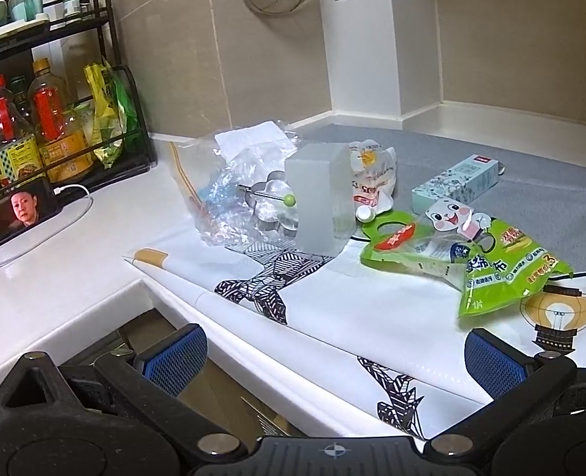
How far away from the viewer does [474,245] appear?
289mm

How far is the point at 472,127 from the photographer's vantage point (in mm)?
671

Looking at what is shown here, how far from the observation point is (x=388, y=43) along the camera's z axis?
0.579 meters

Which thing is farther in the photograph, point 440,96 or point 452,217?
point 440,96

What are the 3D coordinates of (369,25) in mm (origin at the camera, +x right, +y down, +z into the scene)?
(120, -355, 585)

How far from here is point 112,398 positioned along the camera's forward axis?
3.10 inches

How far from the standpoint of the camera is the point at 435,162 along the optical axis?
0.542m

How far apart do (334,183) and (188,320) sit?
7.07 inches

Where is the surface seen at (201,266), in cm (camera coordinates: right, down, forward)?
(-8.8, 2.8, 37.4)

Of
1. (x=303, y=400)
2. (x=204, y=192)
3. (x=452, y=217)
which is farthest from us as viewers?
(x=204, y=192)

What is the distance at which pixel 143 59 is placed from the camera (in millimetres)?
704

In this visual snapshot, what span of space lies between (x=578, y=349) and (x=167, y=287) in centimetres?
36.4

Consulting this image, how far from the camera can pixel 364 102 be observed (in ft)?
2.193

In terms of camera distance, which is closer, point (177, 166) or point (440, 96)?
point (177, 166)

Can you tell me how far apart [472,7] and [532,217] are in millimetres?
437

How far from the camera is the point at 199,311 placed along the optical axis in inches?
13.50

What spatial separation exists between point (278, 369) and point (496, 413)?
0.225 m

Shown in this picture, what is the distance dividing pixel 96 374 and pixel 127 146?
2.595ft

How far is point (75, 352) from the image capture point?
0.372m

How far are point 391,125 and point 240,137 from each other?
0.281 meters

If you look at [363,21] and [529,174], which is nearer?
[529,174]

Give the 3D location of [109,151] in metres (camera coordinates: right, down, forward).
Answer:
(-0.385, -0.176, 0.750)

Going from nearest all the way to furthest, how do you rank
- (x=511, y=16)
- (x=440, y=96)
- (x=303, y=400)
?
(x=303, y=400) < (x=511, y=16) < (x=440, y=96)
